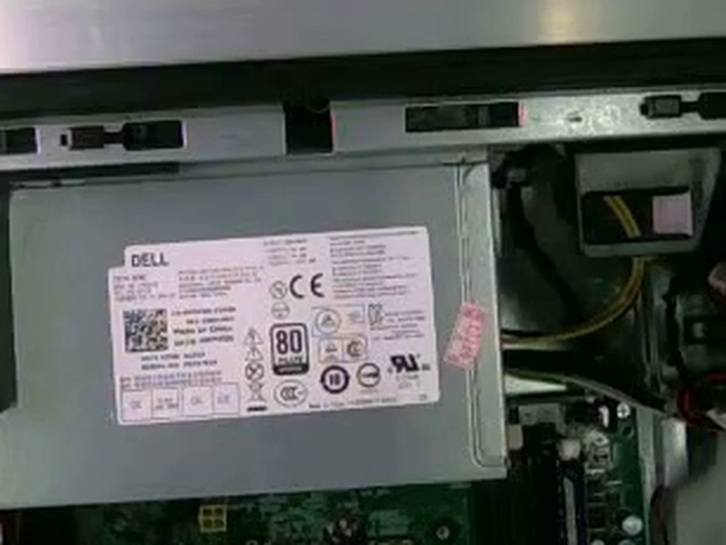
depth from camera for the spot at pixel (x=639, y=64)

223 mm

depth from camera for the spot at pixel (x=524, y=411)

380 mm

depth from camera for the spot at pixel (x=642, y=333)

396 mm

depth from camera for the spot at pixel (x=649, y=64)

223 mm

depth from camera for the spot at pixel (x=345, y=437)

228 mm

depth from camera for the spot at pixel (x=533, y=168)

390 mm

